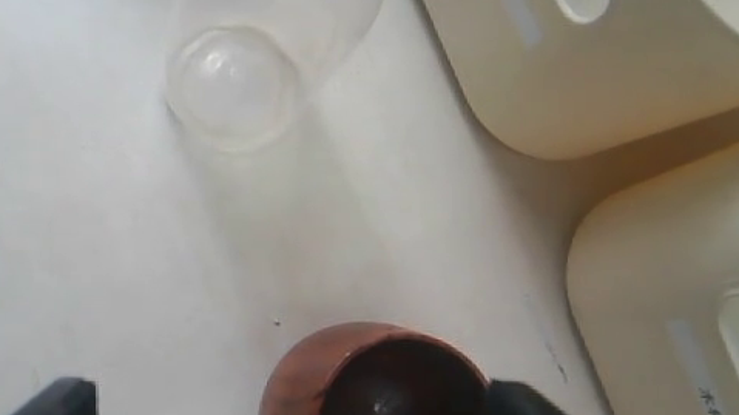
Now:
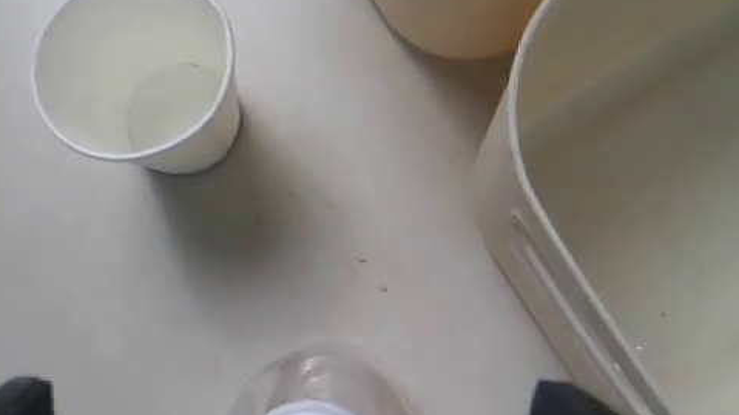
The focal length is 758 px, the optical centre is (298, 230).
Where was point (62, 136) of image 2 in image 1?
out of view
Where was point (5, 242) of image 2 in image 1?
out of view
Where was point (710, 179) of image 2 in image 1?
out of view
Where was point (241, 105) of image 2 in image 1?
out of view
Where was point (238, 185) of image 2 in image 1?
out of view
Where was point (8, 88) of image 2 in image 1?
out of view
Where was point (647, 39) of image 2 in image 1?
out of view
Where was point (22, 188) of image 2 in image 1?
out of view
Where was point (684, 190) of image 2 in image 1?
out of view
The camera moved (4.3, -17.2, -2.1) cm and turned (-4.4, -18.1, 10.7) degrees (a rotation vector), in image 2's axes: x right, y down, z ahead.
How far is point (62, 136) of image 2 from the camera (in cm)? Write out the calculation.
In image 1: out of view, so can't triangulate
Depth by eye ≈ 27.1 cm
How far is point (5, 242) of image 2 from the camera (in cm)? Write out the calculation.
In image 1: out of view, so can't triangulate
Depth by eye ≈ 35.7 cm
